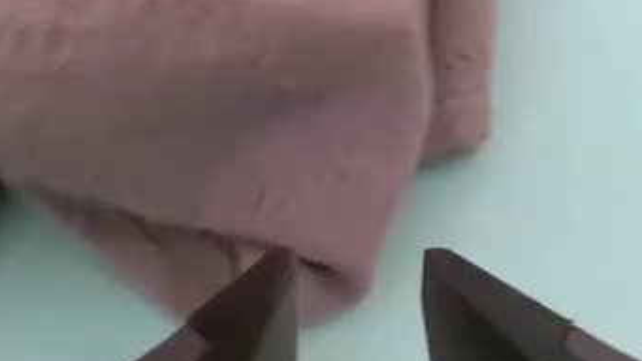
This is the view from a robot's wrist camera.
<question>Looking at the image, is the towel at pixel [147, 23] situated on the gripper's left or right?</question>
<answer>left</answer>
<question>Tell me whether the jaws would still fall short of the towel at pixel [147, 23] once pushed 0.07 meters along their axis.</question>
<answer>no</answer>
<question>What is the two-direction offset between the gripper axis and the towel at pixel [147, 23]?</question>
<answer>0.043 meters to the left and 0.039 meters up</answer>
